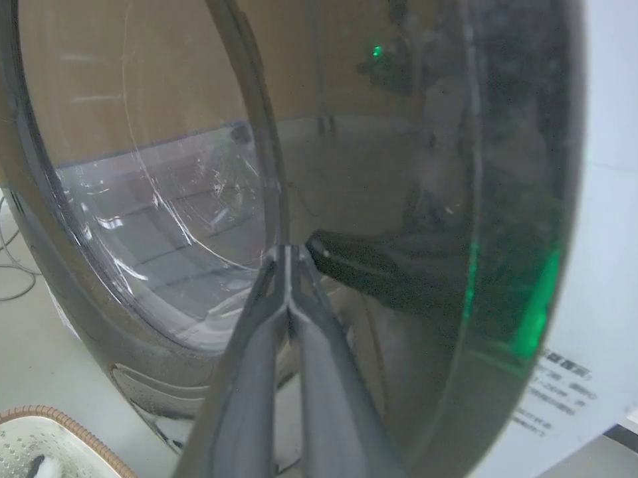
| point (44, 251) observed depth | 31.3 centimetres. |
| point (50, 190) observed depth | 30.4 centimetres. |
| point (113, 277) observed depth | 31.1 centimetres. |
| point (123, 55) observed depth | 23.8 centimetres. |
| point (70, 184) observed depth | 30.9 centimetres. |
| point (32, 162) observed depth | 29.1 centimetres. |
